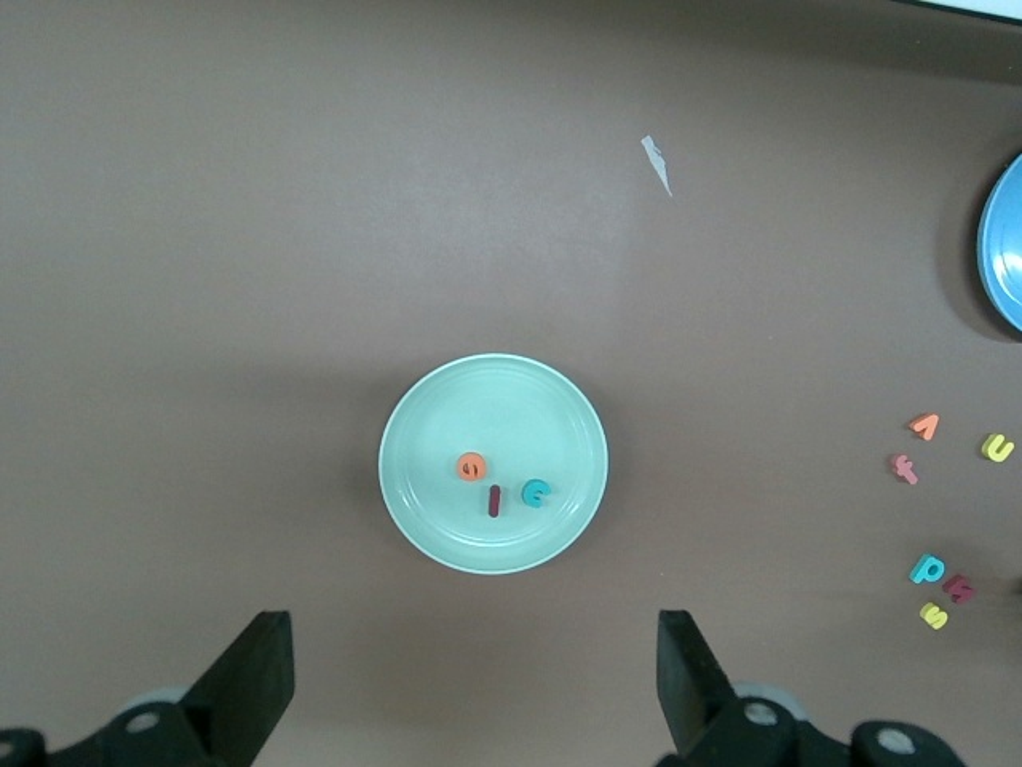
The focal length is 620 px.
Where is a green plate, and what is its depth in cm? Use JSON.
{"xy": [479, 400], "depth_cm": 54.5}
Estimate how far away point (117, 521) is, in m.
0.54
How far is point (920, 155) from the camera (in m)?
0.55
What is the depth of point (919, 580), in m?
0.61
